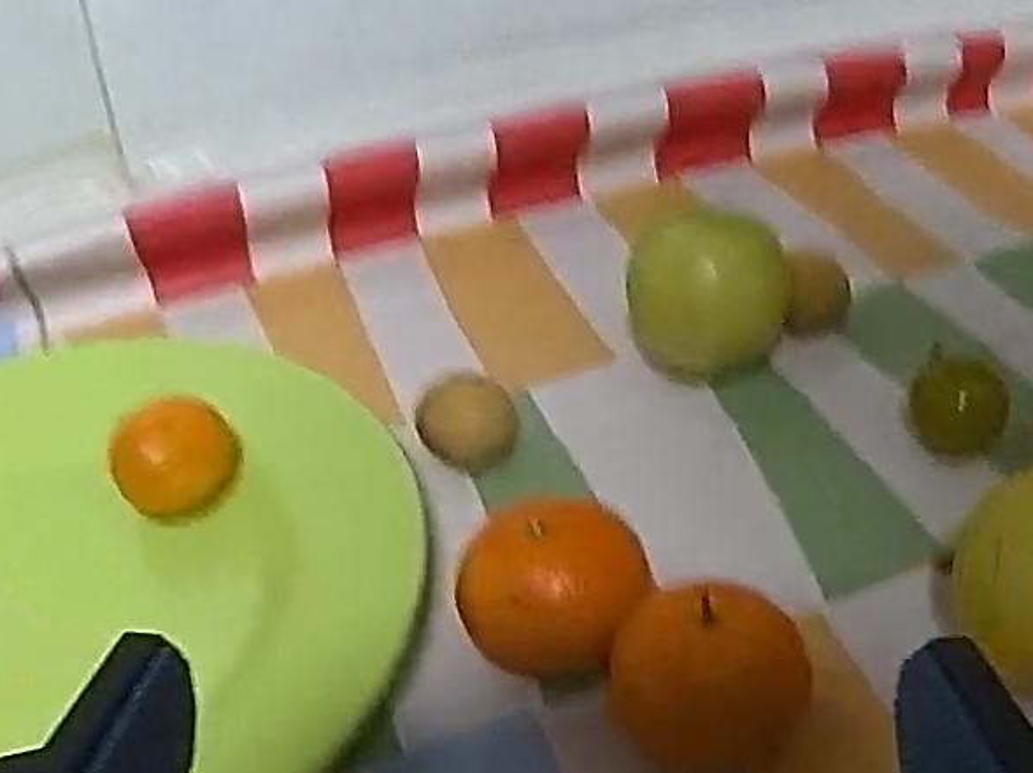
[request] An arrow drawn on the photo from the green fruit @ 707,276 to the round orange citrus fruit @ 551,577 points which way horizontally, right or left?
[reply] left
[request] If the round orange citrus fruit @ 551,577's image x-coordinate (increasing rightward) were mistakenly reported using the green fruit @ 707,276's, would the value be too large or too small?
[reply] too large
